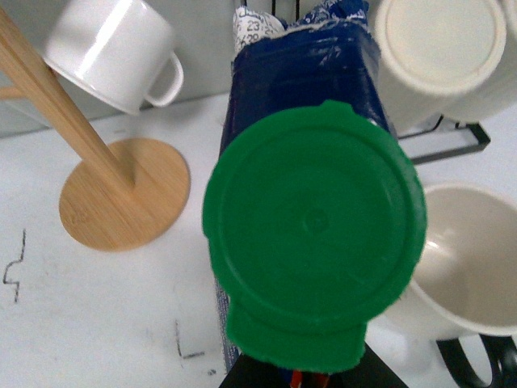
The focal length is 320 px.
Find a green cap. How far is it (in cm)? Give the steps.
Pixel: (315, 222)
Opposite edges: (290, 109), (349, 368)
Span in the image = √((349 − 290)² + (368 − 109)²) = 266 px
Actual span ≈ 4.5 cm
Distance = focal length × actual span ÷ span in the image = 320 × 4.5 ÷ 266 = 5.4 cm
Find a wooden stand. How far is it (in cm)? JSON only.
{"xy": [126, 193], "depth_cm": 30.5}
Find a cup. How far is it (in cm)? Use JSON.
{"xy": [110, 46], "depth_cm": 19.8}
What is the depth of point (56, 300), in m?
0.28
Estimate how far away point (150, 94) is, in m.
0.25
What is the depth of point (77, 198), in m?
0.31
